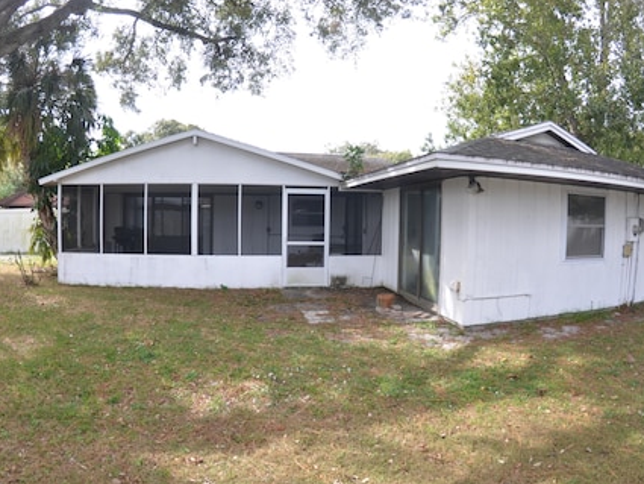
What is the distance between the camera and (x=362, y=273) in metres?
12.6

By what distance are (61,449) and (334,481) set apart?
86.0 inches

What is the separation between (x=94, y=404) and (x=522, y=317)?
6.27m

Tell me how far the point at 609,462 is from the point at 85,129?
517 inches

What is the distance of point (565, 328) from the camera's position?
8.47m

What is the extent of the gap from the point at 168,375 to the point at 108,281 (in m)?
6.48

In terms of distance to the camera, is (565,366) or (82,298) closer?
(565,366)

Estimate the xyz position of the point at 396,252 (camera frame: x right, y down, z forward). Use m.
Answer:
(1.49, 0.21, 11.55)

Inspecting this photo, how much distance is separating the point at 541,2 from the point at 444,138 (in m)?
5.82

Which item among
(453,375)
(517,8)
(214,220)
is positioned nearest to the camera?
(453,375)

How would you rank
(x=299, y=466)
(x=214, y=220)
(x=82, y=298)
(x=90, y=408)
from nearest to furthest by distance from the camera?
(x=299, y=466), (x=90, y=408), (x=82, y=298), (x=214, y=220)

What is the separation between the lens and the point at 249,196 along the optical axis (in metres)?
14.3

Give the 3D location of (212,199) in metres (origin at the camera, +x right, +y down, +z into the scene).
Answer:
(-2.75, -1.07, 14.50)

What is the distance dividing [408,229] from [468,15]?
10.5 m

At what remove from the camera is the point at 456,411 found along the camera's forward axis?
17.7 ft

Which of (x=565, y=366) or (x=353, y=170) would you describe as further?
(x=353, y=170)

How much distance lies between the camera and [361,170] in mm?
12555

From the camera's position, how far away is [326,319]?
9.14m

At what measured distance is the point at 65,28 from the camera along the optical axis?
499 inches

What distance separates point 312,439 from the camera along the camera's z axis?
480 cm

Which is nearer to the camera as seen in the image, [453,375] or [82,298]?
[453,375]

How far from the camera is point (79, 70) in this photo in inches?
561

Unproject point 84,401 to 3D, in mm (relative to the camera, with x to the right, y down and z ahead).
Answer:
(-2260, 1509, 5518)
